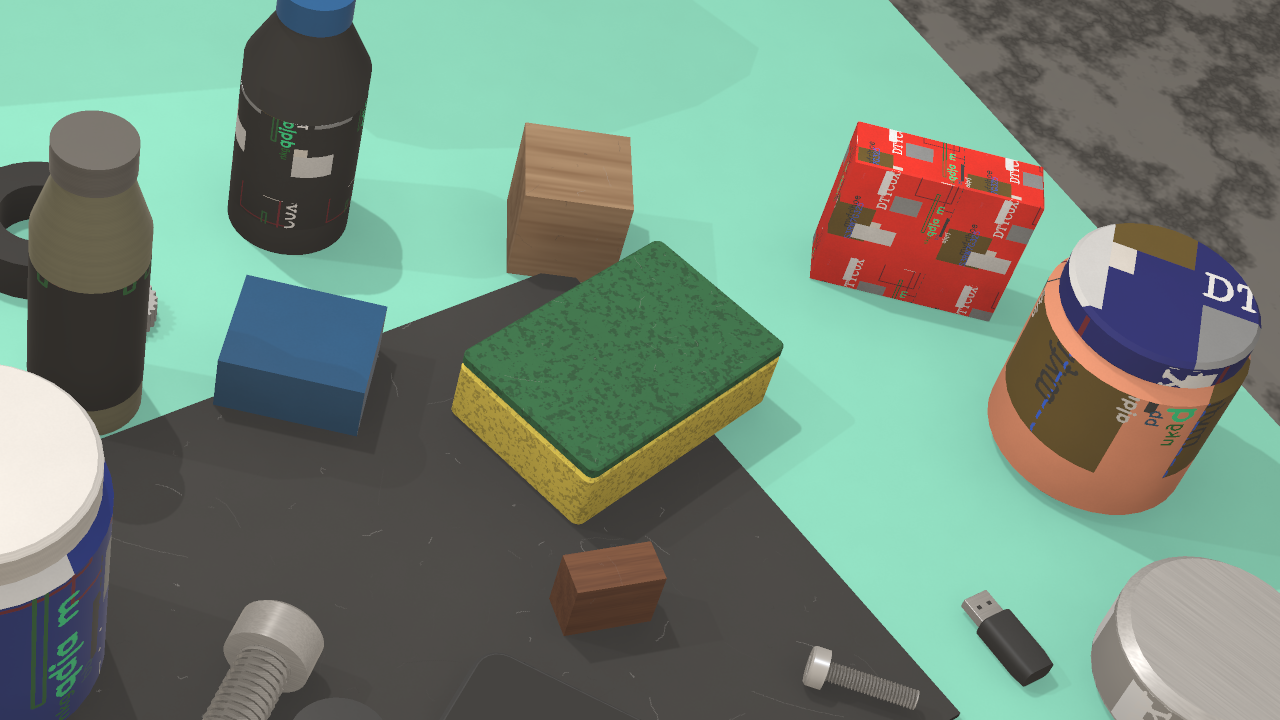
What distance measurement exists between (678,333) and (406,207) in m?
0.148

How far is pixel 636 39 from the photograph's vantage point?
3.384ft

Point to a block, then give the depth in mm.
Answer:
(607, 588), 762 mm

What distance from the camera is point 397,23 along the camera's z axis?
1000mm

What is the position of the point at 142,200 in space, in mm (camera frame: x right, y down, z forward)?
(-174, -56, 736)

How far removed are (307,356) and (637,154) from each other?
22.9cm

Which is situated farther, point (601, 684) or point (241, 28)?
point (241, 28)

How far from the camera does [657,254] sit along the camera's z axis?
874 mm

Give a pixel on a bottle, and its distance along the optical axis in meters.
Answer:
(91, 268), 0.729 meters

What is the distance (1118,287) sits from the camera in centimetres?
83.6

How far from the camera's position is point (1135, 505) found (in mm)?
874

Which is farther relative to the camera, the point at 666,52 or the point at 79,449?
the point at 666,52

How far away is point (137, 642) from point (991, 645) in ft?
1.059

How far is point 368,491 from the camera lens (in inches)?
31.60

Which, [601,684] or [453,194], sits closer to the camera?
[601,684]

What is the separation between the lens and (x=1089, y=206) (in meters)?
2.404

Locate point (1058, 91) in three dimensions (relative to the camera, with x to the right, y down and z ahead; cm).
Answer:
(50.6, -32.5, 254.1)

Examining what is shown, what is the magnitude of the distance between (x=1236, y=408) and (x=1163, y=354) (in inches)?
5.85

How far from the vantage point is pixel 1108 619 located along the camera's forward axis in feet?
2.675
